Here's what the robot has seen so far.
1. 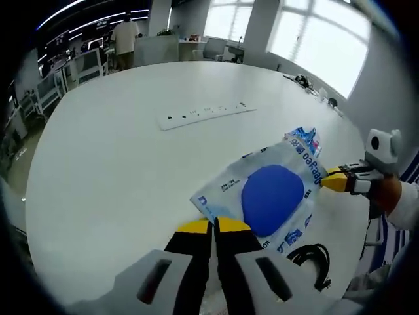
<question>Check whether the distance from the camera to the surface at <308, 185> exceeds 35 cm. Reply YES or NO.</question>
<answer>NO.</answer>
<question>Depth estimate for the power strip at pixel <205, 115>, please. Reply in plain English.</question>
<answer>Maybe 32.8 cm.</answer>
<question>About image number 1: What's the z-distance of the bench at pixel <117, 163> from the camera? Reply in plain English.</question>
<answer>Roughly 19.9 cm from the viewpoint.</answer>
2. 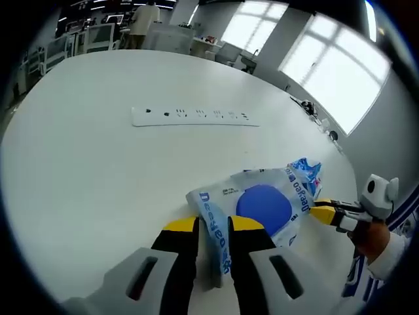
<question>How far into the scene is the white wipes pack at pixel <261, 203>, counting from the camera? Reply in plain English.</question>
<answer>Maybe 17.0 cm.</answer>
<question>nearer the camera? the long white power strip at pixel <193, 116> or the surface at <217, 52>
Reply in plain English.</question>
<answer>Closer: the long white power strip at pixel <193, 116></answer>
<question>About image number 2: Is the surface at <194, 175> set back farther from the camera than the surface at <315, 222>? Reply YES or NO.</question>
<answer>NO.</answer>
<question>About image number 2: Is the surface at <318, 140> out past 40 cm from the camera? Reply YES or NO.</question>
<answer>YES.</answer>
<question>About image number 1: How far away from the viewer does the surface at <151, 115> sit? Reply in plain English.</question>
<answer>Maybe 29.6 cm.</answer>
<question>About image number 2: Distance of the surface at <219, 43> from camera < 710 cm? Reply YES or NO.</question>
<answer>YES.</answer>
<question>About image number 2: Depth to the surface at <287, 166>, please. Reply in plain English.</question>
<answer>The depth is 26.8 cm.</answer>
